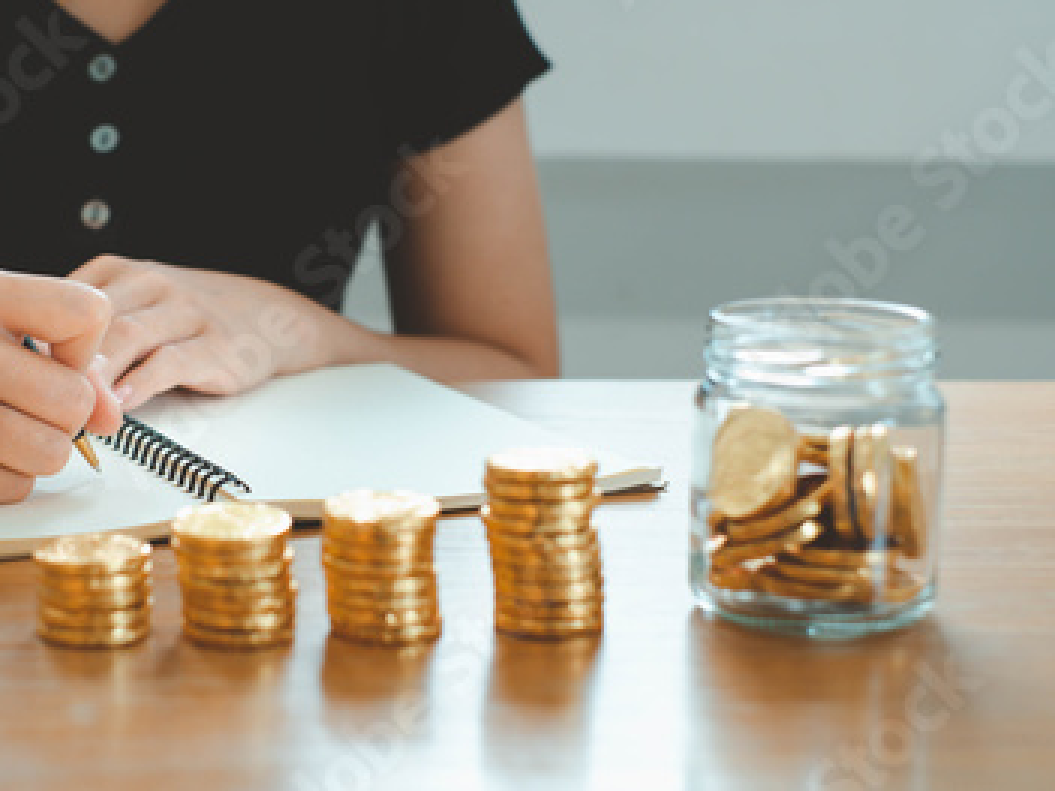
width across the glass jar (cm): 6.5
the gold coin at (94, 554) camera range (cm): 65.5
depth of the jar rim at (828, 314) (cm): 70.9
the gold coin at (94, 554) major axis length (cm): 3.1
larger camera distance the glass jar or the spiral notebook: spiral notebook
